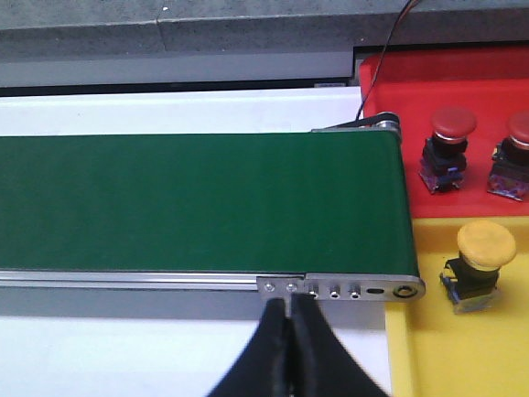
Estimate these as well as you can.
[request] From this vantage point, how far off is the yellow button seen at (485, 242)? Roughly is fine.
[reply] About 30 cm
[request] Which has the lower depth value, the red mushroom-cap button seen at (455, 123) or the red tray seen at (495, 81)?
[reply] The red mushroom-cap button
[request] What's the minimum gripper opening that fits around the yellow button seen at (485, 242)? Roughly is fine.
[reply] About 4 cm
[request] Measure the straight-line distance from the yellow tray seen at (495, 372) to the yellow button seen at (485, 242). Roughly is fine.
[reply] About 10 cm
[request] What depth would a depth sensor at the camera report for the yellow tray seen at (495, 372)? Roughly is fine.
[reply] About 32 cm
